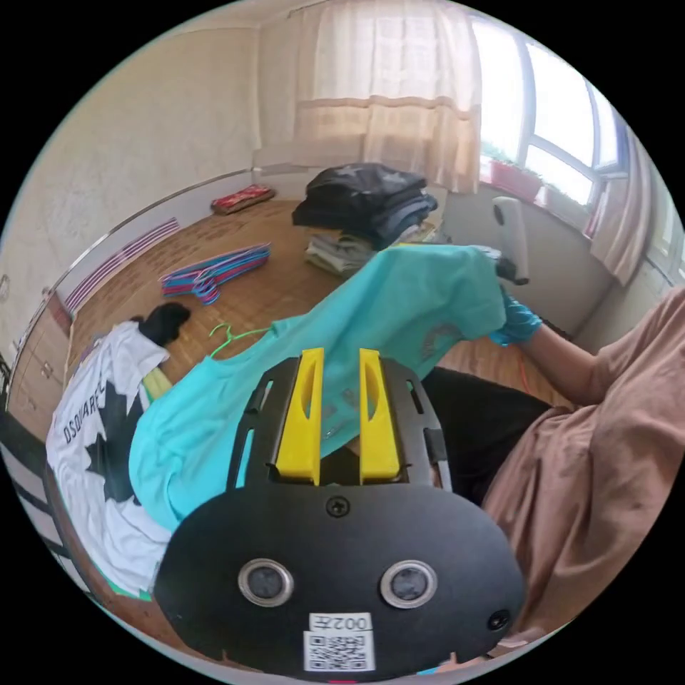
What's the camera depth reading for the spot at (282, 224)? Round it. approximately 114 centimeters
Not the pixel distance, the real one: how far is the spot at (410, 419) from the spot at (374, 469)? Round it. approximately 3 centimeters
Report the point-to-point distance between the spot at (200, 383) and the spot at (208, 207). Round it. approximately 227 centimeters
How far away does the spot at (374, 469) sit from the point where this was shot? Round it. approximately 6 centimeters
Tell me the distance from the camera to the spot at (308, 302). Round it. approximately 60 centimeters
